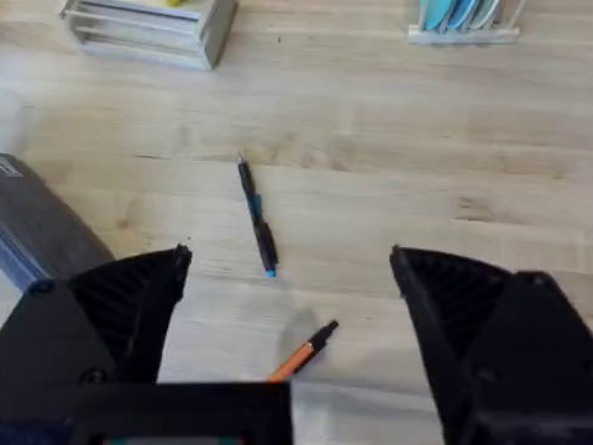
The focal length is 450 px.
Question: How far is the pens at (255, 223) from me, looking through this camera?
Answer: 0.496 metres

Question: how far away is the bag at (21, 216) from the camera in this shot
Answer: 0.446 metres

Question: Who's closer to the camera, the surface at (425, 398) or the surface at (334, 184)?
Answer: the surface at (425, 398)

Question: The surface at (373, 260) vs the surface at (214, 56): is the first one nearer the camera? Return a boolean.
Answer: true

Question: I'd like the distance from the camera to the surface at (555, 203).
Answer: 0.487 metres

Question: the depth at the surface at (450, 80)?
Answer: 0.541 metres

